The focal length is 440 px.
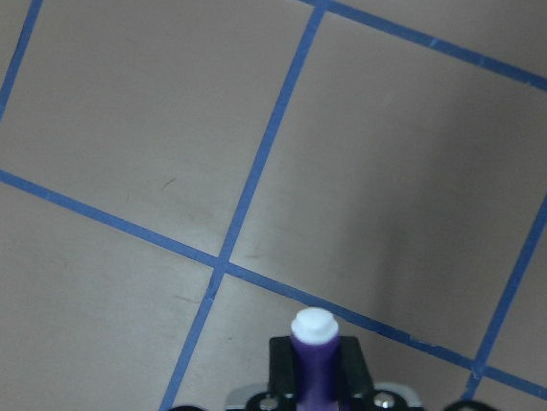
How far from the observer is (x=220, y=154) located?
0.392m

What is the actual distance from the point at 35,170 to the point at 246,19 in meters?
0.233

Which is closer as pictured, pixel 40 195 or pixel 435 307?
pixel 435 307

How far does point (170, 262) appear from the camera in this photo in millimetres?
400

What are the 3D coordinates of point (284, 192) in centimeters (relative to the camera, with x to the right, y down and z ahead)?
(1.0, -1.1, 38.9)

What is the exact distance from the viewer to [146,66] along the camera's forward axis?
1.295 ft

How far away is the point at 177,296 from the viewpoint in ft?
1.314

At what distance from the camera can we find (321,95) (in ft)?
1.256

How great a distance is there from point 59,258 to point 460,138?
370 mm

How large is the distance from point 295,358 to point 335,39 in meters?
0.308

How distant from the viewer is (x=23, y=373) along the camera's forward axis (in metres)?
0.416

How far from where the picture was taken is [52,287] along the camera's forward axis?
410 millimetres

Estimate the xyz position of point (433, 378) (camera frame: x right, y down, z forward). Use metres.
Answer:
(0.139, 0.150, 0.384)

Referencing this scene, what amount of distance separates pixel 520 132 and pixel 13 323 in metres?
0.481

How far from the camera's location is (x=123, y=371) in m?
0.407

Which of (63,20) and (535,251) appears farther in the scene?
(63,20)

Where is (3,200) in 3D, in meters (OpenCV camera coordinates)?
(-0.248, -0.005, 0.411)

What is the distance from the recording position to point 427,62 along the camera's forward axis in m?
0.374

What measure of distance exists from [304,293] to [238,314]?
62 millimetres

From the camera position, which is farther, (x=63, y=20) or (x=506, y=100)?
(x=63, y=20)

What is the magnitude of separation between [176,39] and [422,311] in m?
0.320
